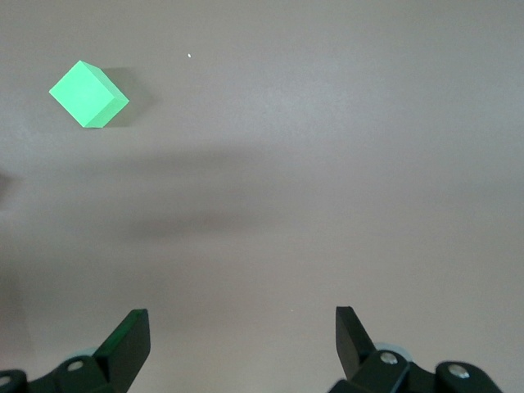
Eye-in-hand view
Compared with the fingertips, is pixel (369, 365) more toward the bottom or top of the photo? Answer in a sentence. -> Pixel (369, 365) is closer to the bottom edge than the fingertips.
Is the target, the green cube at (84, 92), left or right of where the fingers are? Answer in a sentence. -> Compared with the jaws, the green cube at (84, 92) is off to the left.
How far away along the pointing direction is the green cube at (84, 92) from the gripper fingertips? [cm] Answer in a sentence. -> Along the tool axis, the green cube at (84, 92) sits beyond the tool tip by 27.5 centimeters.
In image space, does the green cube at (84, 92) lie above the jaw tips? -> Yes.
